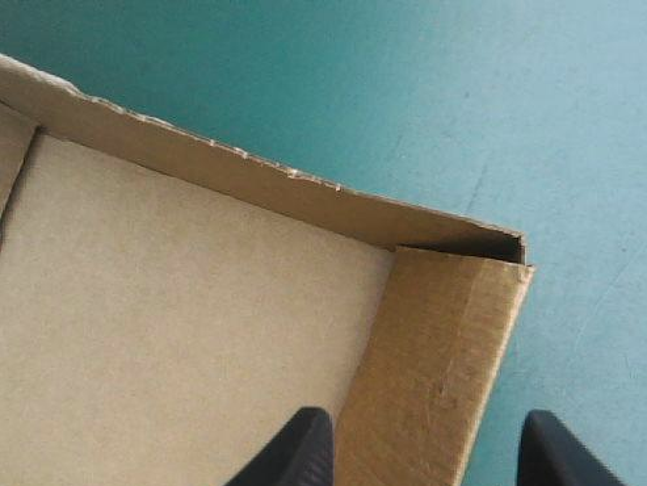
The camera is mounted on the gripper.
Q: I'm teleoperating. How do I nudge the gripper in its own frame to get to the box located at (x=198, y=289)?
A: 10.9 centimeters left, then 4.2 centimeters down, then 19.5 centimeters forward
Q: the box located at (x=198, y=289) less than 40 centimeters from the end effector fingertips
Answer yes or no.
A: yes
